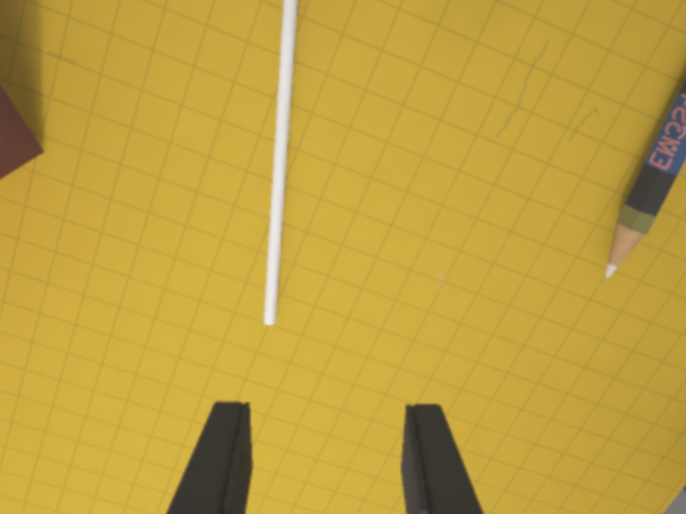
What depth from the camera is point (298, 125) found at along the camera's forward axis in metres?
0.146

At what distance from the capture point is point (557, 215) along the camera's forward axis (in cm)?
15.6

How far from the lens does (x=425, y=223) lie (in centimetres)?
15.7

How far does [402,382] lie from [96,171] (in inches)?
3.86

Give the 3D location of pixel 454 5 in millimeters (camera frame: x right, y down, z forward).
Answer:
(25, -55, 135)

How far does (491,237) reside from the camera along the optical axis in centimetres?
15.9

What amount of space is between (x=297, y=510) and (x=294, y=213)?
0.097 metres

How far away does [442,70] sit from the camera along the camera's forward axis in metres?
0.141

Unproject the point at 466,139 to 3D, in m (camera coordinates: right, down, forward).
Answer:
(0.029, -0.028, 0.148)

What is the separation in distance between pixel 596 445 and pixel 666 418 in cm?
2.1

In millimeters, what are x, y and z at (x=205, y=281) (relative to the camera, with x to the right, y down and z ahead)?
(-36, 6, 163)

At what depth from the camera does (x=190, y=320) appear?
0.550 ft

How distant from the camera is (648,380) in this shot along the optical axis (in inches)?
7.00

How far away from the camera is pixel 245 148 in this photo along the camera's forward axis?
0.485 feet

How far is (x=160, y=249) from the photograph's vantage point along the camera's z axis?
159 millimetres

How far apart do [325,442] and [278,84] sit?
0.104 m
